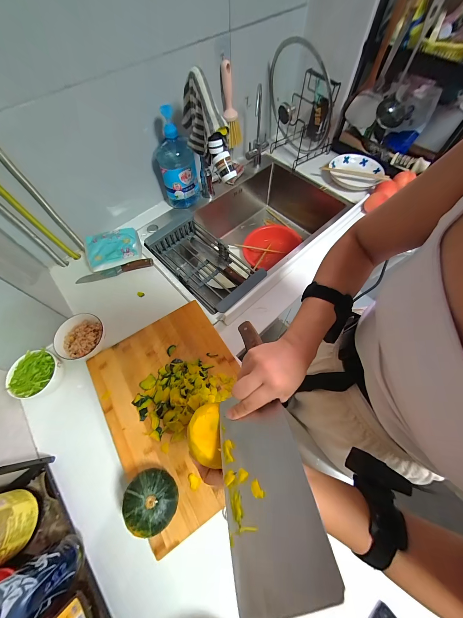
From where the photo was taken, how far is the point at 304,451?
0.472m

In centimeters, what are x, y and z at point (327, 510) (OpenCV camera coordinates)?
(10.9, 22.8, 25.5)

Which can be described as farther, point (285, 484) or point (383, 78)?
point (383, 78)

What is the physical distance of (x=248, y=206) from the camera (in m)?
1.014

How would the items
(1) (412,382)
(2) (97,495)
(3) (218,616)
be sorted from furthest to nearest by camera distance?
(2) (97,495) → (3) (218,616) → (1) (412,382)

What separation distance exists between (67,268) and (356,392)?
818 mm

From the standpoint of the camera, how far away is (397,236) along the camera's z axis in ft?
0.989

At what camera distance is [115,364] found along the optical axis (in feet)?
1.767

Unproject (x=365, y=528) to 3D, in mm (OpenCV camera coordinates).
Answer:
(146, 238, 244)

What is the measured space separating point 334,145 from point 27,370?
1.205 metres

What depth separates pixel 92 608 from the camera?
1.196 feet

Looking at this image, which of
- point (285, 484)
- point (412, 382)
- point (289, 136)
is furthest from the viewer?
point (289, 136)

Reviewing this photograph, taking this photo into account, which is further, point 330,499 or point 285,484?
point 330,499

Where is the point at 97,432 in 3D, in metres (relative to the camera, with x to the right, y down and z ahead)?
(-0.346, 0.320, 0.581)

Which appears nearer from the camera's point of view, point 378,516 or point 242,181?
point 378,516

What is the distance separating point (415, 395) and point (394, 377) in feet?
0.100

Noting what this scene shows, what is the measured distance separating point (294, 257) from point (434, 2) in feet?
2.128

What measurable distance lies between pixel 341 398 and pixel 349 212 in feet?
1.984

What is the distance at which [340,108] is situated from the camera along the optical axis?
77.8cm

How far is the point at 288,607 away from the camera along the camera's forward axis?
0.524 feet

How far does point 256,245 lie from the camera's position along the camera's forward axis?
3.206 ft

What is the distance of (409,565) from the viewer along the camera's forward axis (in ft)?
0.755

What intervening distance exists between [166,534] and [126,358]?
34.5 cm
